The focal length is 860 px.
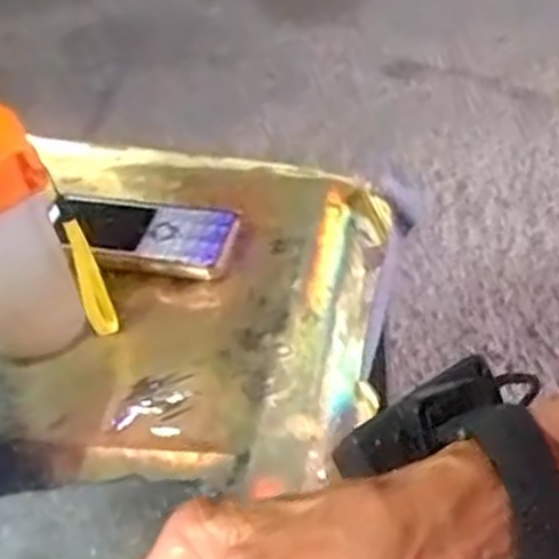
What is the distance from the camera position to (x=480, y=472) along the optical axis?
0.268 m

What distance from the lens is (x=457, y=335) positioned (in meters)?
1.236

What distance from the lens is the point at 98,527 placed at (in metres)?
0.369

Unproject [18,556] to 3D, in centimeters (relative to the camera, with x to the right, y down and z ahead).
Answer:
(-10.7, 11.5, 36.4)

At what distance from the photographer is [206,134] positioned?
1673mm

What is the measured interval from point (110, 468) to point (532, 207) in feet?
3.718

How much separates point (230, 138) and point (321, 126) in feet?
0.590

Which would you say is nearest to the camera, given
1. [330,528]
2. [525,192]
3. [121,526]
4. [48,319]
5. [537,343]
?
[330,528]

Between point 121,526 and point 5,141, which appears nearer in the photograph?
point 121,526

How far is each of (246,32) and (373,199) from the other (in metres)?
1.272

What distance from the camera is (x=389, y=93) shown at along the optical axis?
1.699m

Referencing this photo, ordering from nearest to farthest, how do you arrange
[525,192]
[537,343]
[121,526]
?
1. [121,526]
2. [537,343]
3. [525,192]

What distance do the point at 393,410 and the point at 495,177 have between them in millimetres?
1254

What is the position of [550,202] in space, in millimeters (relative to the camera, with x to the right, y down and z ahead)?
(460, -132, 1448)

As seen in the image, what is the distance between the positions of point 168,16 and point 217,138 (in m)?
0.266

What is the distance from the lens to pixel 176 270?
0.568 metres

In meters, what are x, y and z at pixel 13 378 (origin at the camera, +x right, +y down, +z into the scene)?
(-0.151, 0.059, 0.522)

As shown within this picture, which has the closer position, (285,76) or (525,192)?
(525,192)

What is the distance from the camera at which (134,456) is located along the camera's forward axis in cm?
46.8

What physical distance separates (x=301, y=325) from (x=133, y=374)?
10.2 cm

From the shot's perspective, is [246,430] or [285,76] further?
[285,76]

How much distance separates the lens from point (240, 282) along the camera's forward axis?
1.831 ft

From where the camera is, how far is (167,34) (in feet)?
5.706
